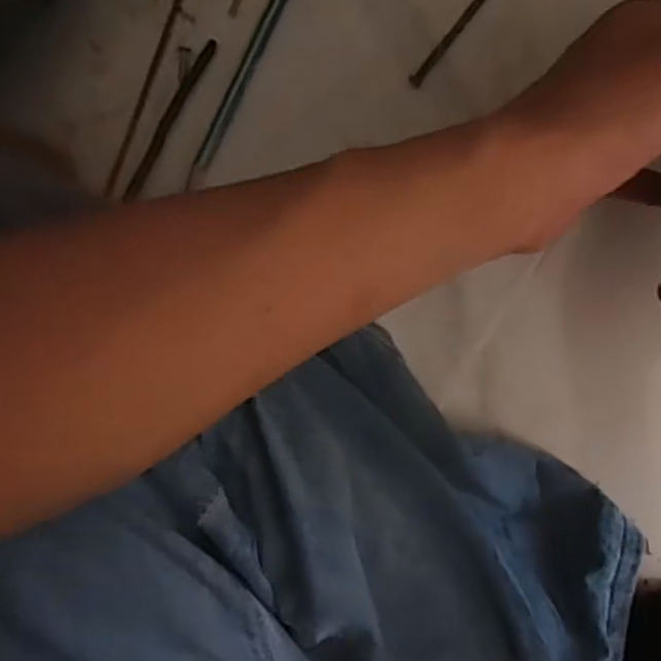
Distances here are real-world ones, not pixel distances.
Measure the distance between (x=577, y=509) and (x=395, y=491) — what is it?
0.115 meters

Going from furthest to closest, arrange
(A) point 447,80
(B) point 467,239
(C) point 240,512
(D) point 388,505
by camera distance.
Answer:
1. (A) point 447,80
2. (D) point 388,505
3. (C) point 240,512
4. (B) point 467,239

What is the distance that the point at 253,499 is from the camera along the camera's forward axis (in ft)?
0.903

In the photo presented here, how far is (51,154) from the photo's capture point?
0.385 meters

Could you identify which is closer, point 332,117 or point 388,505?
point 388,505

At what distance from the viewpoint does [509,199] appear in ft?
0.783

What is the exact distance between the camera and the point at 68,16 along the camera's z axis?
1.210 ft

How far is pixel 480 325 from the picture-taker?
36.8 cm

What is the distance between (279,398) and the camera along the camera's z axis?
0.286 m

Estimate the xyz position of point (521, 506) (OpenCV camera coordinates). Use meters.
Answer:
(0.107, 0.099, 0.370)

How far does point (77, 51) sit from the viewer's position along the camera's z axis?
14.79 inches

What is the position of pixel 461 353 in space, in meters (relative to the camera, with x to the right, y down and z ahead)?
(0.072, 0.012, 0.369)

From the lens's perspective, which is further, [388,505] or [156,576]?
[388,505]

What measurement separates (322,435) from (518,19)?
0.767 ft

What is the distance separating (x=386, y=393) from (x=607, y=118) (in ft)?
0.560

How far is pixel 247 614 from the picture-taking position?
10.77 inches

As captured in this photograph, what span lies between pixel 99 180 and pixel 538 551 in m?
0.314

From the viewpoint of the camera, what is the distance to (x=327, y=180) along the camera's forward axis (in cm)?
21.5

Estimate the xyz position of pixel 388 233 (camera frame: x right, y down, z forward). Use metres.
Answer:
(0.019, -0.032, 0.224)

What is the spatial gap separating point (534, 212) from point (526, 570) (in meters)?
0.203

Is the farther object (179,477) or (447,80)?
(447,80)

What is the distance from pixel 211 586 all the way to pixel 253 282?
0.131 metres

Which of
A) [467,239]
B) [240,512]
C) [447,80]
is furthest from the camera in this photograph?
[447,80]
